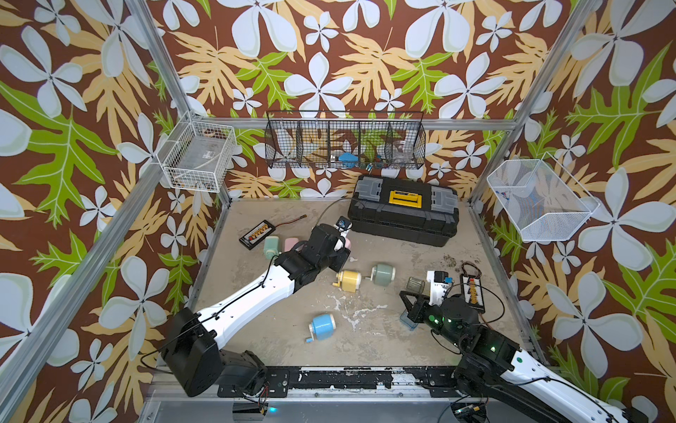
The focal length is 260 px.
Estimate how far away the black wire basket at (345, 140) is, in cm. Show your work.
Actual size ≈ 20.8 cm
Edge pixels: (345, 111), (345, 168)
Size in pixels = 168 - 111 = 57 px
Depth = focal length · actual size / size in pixels = 260 · 20.8 / 57 = 94.9 cm
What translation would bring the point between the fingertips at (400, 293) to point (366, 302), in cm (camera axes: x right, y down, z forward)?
-7.9, 7.5, 16.2
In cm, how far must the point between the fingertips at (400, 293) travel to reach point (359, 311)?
20.1
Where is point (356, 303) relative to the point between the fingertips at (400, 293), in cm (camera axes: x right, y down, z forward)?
-11.6, 7.8, 15.5
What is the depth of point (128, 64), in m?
0.681
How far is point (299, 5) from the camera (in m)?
0.695
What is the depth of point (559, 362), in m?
0.785
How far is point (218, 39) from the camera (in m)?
0.762
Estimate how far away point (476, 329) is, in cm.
57.5
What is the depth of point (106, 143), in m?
0.612
